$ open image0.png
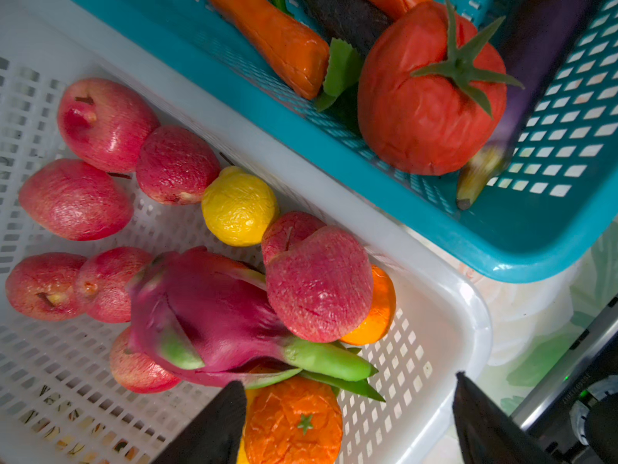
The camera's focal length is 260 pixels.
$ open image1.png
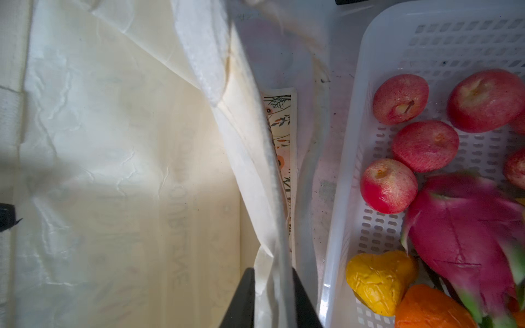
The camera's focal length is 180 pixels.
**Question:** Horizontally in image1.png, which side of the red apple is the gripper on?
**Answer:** left

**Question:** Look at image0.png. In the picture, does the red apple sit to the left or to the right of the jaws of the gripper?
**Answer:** left

